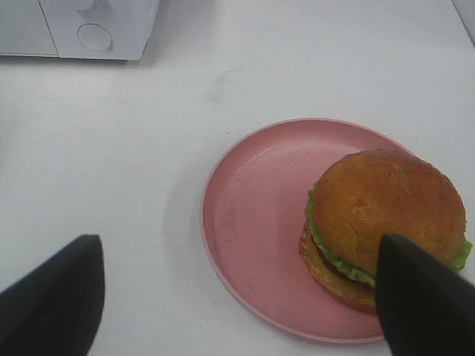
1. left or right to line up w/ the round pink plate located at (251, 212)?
The answer is right.
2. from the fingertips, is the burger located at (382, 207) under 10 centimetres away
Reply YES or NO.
NO
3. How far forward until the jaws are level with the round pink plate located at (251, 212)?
Roughly 0.259 metres ahead of the tips.
